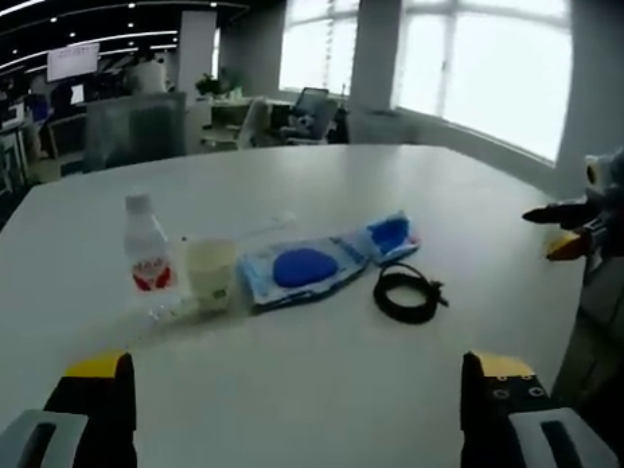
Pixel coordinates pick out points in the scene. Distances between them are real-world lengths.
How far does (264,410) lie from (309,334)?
11.8 centimetres

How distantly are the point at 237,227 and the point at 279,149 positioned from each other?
53.9cm

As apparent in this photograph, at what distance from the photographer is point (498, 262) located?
47.7 cm

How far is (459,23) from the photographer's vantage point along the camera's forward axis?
176.7 centimetres

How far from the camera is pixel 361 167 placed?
87.6cm

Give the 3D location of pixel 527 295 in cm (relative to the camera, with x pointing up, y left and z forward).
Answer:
(-11.4, -38.5, 39.7)

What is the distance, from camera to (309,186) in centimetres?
72.6

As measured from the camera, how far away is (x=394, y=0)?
214.4cm

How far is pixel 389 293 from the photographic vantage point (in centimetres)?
40.7

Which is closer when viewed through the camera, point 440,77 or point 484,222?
point 484,222

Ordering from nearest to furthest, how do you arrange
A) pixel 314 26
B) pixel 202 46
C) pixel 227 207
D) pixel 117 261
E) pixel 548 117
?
pixel 117 261, pixel 227 207, pixel 548 117, pixel 314 26, pixel 202 46

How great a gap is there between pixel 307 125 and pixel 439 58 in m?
1.476

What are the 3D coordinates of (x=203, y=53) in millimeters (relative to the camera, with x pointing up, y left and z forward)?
(3374, 2052, 4320)

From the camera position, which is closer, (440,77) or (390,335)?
(390,335)

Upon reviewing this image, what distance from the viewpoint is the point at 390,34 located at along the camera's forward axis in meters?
2.364

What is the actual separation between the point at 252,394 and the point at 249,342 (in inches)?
2.87

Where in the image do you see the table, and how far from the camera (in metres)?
[297, 418], 0.246 metres

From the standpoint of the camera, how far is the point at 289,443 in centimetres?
22.2
